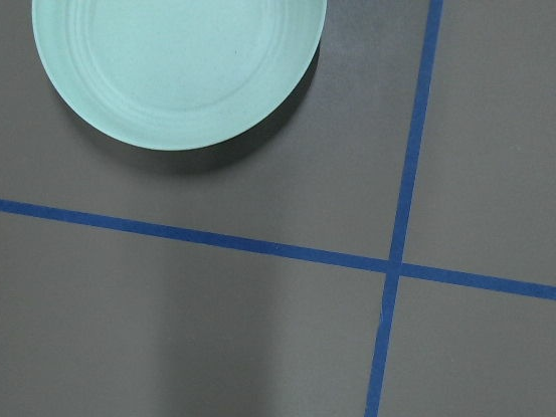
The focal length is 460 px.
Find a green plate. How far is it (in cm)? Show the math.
Location: (164, 74)
Edge pixels: (48, 74), (303, 74)
Span in the image = 303 - 48 = 255 px
Real span ≈ 20.0 cm
Distance = focal length * real span / span in the image = 460 * 20.0 / 255 = 36.1 cm
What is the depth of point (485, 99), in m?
0.362
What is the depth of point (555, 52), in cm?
35.7
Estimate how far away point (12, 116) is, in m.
0.400
